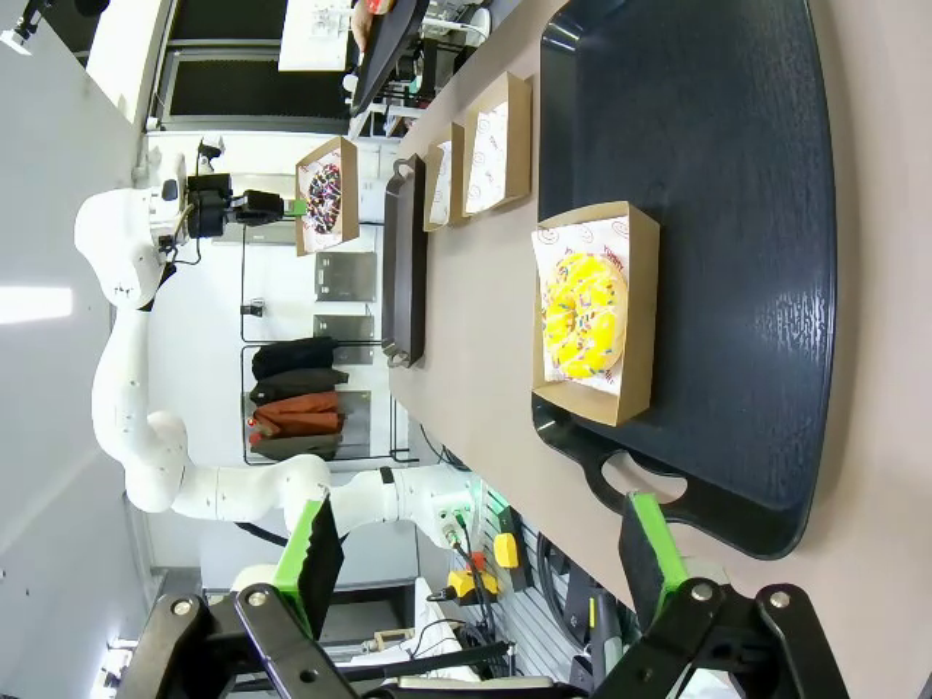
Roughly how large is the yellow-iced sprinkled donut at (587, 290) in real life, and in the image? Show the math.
True span ≈ 8.8 cm
Opposite edges: (585, 254), (585, 377)
Span in pixels = 377 - 254 = 123 px
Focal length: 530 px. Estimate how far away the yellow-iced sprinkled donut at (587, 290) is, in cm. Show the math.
Depth = focal length * true span / span in pixels = 530 * 8.8 / 123 = 37.9 cm
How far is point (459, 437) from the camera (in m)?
0.751
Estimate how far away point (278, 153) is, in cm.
392.3
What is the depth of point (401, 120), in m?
3.314
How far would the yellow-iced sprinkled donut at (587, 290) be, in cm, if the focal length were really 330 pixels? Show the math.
Depth = focal length * true span / span in pixels = 330 * 8.8 / 123 = 23.6 cm
